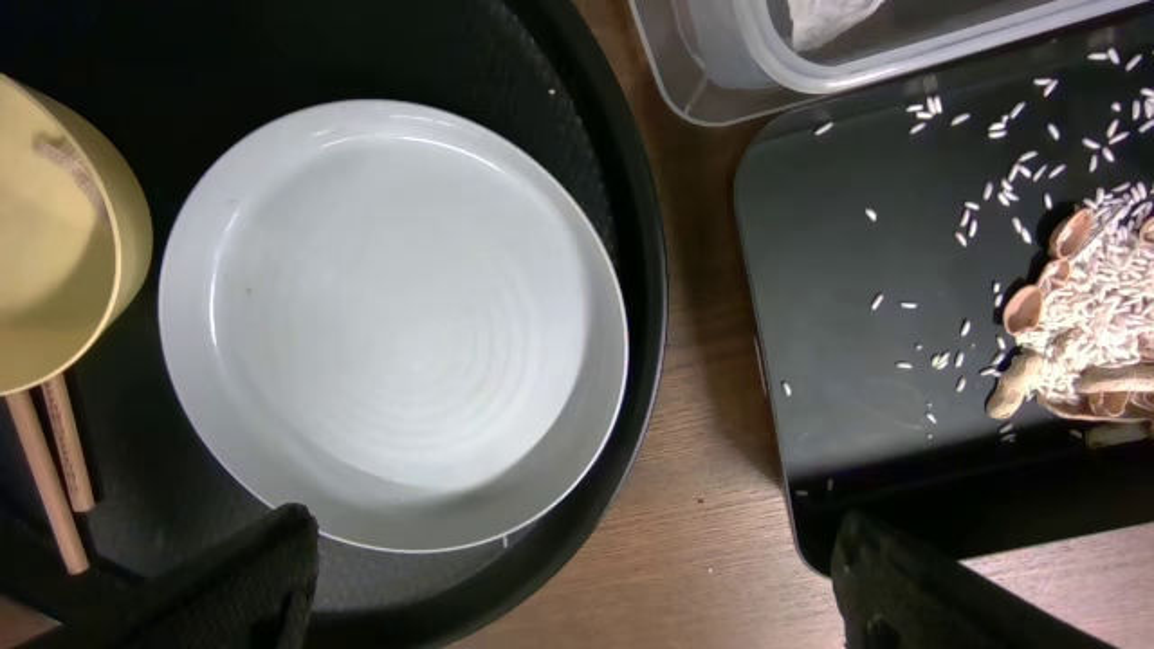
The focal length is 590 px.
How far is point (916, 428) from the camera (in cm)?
26.0
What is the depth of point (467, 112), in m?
0.226
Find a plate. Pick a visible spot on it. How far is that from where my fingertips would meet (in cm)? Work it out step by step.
Where the fingertips would meet: pixel (570, 538), depth ≈ 9.5 cm
Plate: pixel (393, 341), depth ≈ 25.0 cm
Forward = object depth - fingertip depth = 25.0 - 9.5 = 15.5 cm
Right of the fingertips ≈ -7.6 cm
Down from the fingertips ≈ -2.7 cm
Straight-line distance = √(forward² + right² + down²) = √(15.5² + (-7.6)² + (-2.7)²) = 17.5 cm
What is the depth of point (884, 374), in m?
0.253
